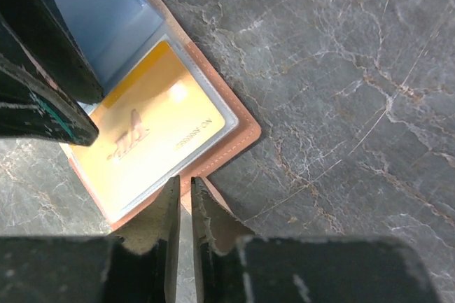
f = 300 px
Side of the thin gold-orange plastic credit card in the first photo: left.
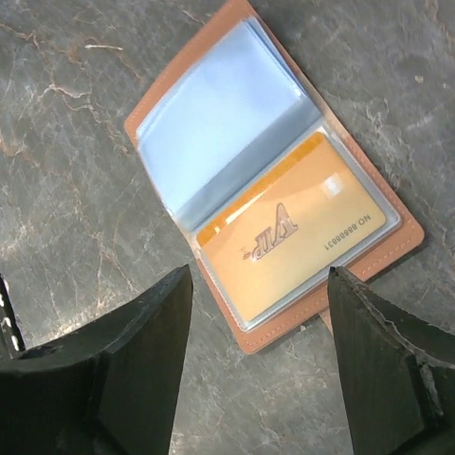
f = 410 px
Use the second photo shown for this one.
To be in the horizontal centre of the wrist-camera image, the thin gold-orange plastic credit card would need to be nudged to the left.
